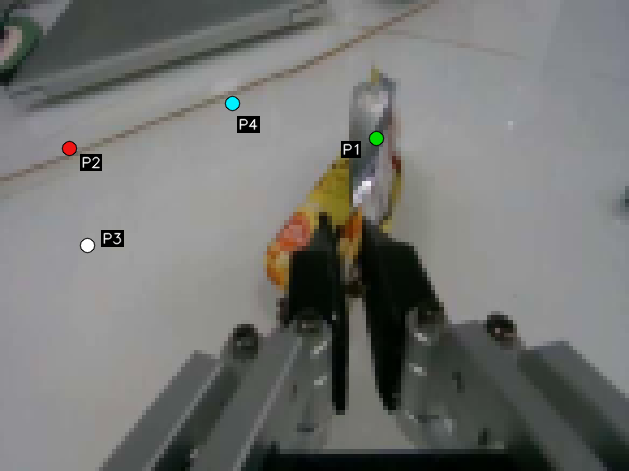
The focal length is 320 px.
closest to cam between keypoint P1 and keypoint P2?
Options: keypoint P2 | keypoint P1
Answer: keypoint P1
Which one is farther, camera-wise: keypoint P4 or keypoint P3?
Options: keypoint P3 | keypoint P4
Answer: keypoint P4
